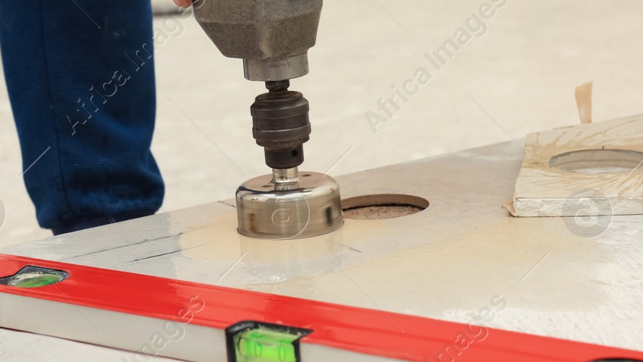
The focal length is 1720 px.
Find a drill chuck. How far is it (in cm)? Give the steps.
Location: (281, 124)
Endpoints: (276, 82), (284, 168)
Size in the image = sqrt((284 - 276)^2 + (168 - 82)^2) = 86 px
Actual size: about 5.8 cm
Depth = focal length * actual size / size in the image = 1720 * 5.8 / 86 = 116.0 cm
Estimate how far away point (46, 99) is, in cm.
144.5
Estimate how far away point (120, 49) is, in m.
1.463
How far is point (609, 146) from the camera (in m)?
1.285
